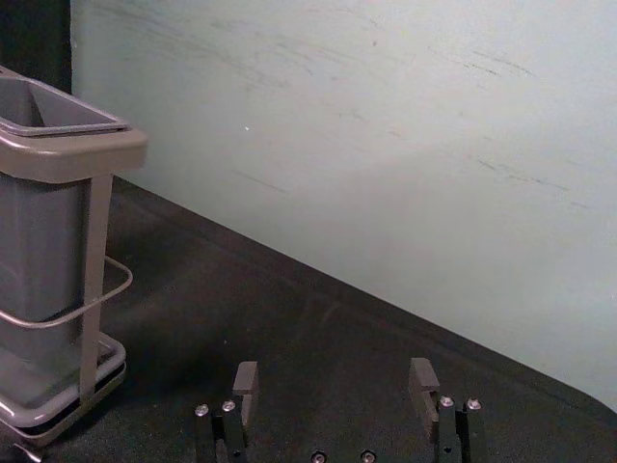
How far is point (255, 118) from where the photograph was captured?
711 millimetres

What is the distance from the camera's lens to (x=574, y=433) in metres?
0.323

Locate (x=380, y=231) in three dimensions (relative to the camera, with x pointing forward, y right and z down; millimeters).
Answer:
(712, 136, -1)

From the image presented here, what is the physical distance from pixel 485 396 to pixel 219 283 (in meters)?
0.261

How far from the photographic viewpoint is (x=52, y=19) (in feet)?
2.322

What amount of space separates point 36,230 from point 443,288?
677 mm

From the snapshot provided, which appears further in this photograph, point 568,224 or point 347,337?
point 568,224

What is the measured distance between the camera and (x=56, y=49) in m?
0.730

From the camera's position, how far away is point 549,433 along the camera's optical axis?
1.037 feet

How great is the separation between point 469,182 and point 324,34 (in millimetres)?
344

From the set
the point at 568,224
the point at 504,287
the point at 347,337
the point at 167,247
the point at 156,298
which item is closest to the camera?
the point at 156,298

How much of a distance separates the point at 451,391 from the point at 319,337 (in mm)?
123

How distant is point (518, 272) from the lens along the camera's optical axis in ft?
2.150

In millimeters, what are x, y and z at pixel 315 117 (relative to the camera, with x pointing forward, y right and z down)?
(675, 14, -205)

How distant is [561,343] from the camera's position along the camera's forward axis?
2.208ft

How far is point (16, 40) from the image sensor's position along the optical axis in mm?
711

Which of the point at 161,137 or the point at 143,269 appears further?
the point at 161,137

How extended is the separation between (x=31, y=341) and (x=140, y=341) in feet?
0.339

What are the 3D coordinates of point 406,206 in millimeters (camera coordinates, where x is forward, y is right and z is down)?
(680, 176, -46)

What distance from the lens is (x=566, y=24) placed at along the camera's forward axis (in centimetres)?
52.0

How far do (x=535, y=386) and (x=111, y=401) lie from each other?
0.363 m

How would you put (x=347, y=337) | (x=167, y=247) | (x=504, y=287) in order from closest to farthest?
(x=347, y=337)
(x=167, y=247)
(x=504, y=287)

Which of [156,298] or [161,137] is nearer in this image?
[156,298]
